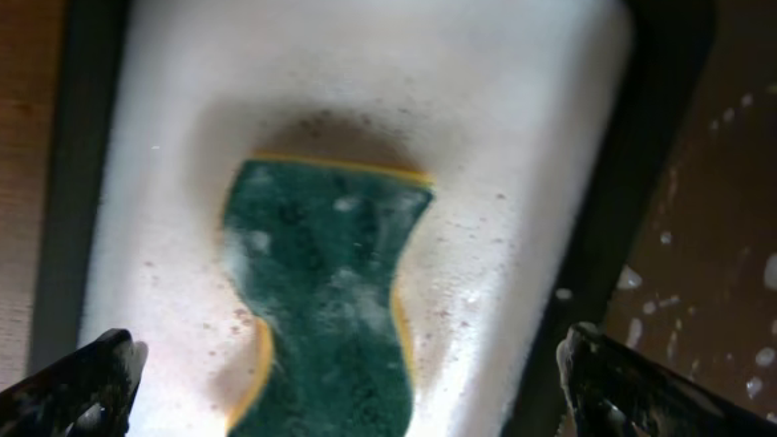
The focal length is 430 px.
the green sponge seen at (x=320, y=218) relative offset (hand frame) = Left by 0.010 metres; up by 0.001 metres; forward by 0.059 metres
